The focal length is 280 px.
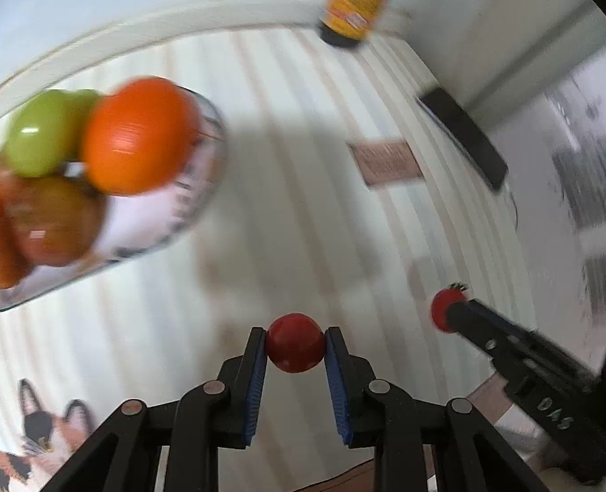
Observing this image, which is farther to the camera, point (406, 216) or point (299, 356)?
point (406, 216)

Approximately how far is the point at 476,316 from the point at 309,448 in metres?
0.156

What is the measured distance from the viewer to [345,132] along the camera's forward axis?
245 mm

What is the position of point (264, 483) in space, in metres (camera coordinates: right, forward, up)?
(-0.029, 0.155, -0.186)

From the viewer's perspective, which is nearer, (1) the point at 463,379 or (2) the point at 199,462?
(2) the point at 199,462

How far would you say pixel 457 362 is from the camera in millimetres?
219

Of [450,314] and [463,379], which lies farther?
[463,379]

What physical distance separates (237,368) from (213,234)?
0.123 m

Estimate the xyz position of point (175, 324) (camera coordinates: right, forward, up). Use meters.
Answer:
(-0.090, 0.173, -0.054)

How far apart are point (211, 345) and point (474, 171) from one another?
13.31 inches

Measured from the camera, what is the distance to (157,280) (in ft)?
0.580

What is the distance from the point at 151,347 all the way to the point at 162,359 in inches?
0.46

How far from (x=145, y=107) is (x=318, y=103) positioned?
0.564 feet

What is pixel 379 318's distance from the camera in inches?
8.26

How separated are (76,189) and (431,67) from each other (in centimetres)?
48.5

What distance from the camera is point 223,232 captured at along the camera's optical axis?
0.196m

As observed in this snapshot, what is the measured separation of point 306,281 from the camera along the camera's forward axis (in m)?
0.203

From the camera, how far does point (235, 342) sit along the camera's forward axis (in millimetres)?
180

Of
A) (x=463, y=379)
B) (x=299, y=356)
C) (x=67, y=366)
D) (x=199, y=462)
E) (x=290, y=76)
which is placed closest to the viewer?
(x=199, y=462)

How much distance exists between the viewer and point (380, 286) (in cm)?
21.6

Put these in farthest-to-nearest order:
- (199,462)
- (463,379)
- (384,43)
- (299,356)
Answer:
(384,43) > (463,379) > (299,356) > (199,462)

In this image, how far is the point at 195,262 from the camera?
186 mm

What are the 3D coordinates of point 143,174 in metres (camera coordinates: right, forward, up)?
(-0.094, 0.141, 0.044)
